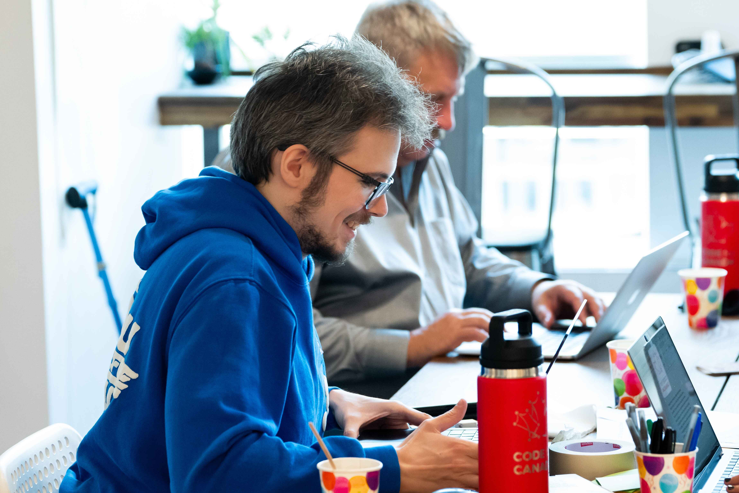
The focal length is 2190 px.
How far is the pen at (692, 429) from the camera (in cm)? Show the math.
Opposite edges: (699, 405), (687, 452)
Physical size across the line of sight ≈ 6.2 cm
Size in the image = √((699 - 687)² + (452 - 405)²) = 49 px
Distance from the camera = focal length · physical size / size in the image = 2190 · 6.2 / 49 = 277.1 cm
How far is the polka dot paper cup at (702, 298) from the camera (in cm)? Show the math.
Opposite edges: (702, 267), (702, 329)
Physical size across the line of sight ≈ 11.3 cm
Size in the image = 329 - 267 = 62 px
Distance from the camera = focal length · physical size / size in the image = 2190 · 11.3 / 62 = 399.1 cm
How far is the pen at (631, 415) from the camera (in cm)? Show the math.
Opposite edges: (629, 402), (639, 430)
Physical size across the line of sight ≈ 3.9 cm
Size in the image = √((639 - 629)² + (430 - 402)²) = 30 px
Distance from the camera = focal length · physical size / size in the image = 2190 · 3.9 / 30 = 284.7 cm
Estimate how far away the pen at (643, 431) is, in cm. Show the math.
Opposite edges: (642, 410), (645, 452)
Physical size across the line of sight ≈ 5.5 cm
Size in the image = √((645 - 642)² + (452 - 410)²) = 42 px
Distance from the camera = focal length · physical size / size in the image = 2190 · 5.5 / 42 = 286.8 cm
